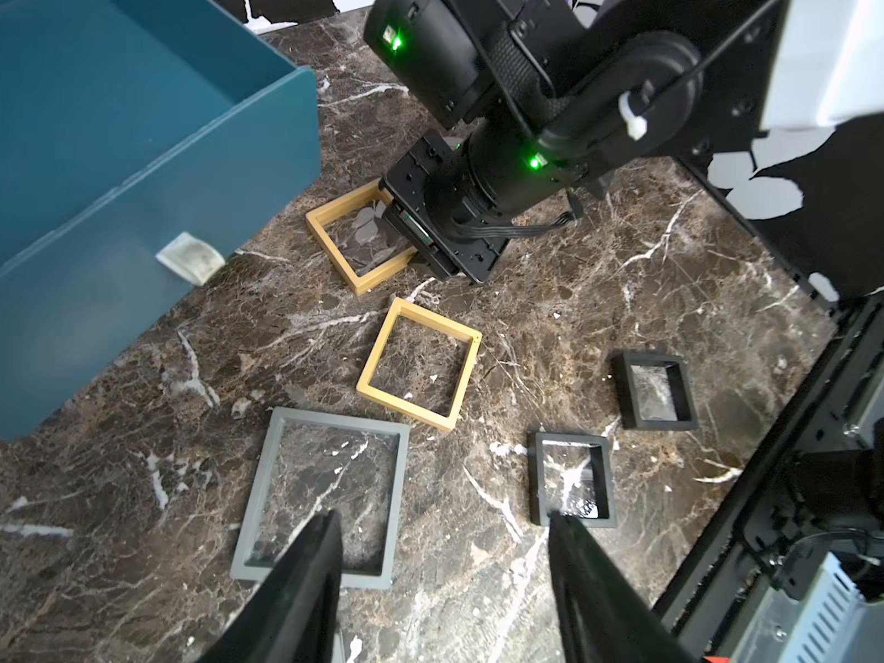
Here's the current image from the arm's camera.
Sideways adjustment for the grey brooch box at pixel (334, 476) (centimetres)?
Answer:
Left by 9.5 centimeters.
Along the gripper's pointing direction, how far is the fingertip plane from the grey brooch box at pixel (334, 476) (centimetres)?
Answer:
15.4 centimeters.
